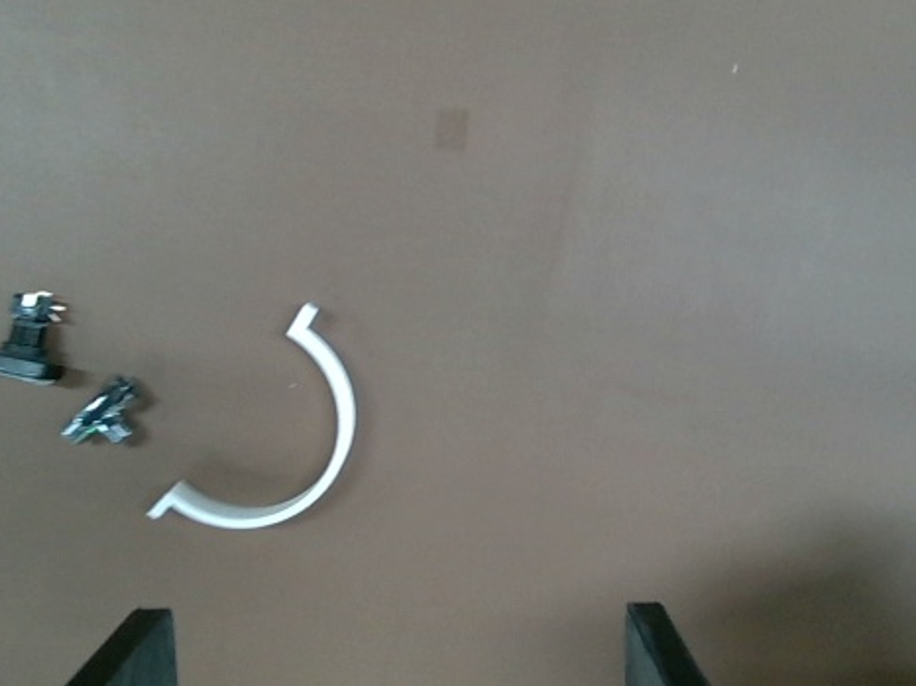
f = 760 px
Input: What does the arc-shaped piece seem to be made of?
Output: Probably hard plastic
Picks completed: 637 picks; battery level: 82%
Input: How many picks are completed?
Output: 637 picks have been completed.
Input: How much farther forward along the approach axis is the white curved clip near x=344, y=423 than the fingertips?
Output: 39.9 cm
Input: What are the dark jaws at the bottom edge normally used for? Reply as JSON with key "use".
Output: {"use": "gripping and picking up objects"}
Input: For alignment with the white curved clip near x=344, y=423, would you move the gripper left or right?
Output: left
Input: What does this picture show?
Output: A white curved piece and two small dark parts lie on a plain brownish surface, with two dark gripper tips at the bottom edge.
